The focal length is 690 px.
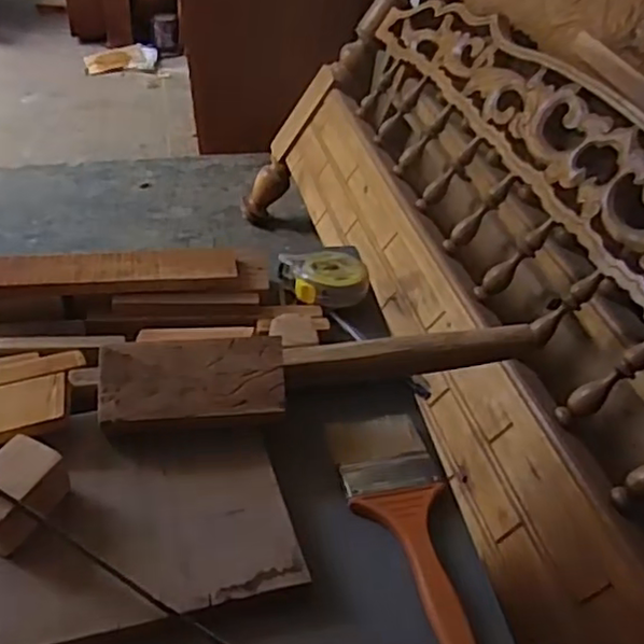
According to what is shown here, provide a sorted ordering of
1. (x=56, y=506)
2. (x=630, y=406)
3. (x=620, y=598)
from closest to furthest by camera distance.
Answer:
(x=56, y=506) → (x=620, y=598) → (x=630, y=406)

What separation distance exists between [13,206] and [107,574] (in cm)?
134.6

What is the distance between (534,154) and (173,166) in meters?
1.05

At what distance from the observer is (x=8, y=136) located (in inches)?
86.28

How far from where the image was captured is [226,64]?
165.5 cm

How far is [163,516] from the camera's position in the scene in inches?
16.88

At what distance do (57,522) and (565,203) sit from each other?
0.71 metres

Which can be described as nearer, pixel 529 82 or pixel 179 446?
pixel 179 446

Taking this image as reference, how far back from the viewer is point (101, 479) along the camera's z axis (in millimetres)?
440

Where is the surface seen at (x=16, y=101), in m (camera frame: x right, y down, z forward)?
(-1.059, -0.763, 2.308)

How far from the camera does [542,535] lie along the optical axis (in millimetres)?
750

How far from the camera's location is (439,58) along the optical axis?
1155mm

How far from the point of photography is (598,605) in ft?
2.24

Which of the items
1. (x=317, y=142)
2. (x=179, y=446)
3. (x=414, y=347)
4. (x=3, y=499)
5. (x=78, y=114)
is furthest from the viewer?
(x=78, y=114)

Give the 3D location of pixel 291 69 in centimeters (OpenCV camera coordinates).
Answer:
(-7.6, -60.6, 165.1)

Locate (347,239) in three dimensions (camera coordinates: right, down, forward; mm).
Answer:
(41, -143, 1198)

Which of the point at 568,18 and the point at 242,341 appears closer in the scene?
the point at 242,341

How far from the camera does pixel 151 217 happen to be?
1.56 m

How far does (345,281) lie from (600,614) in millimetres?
404

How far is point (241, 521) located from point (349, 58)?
3.847 feet

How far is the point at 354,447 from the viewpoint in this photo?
0.49 m

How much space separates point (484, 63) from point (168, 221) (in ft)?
2.57

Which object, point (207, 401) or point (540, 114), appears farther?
point (540, 114)
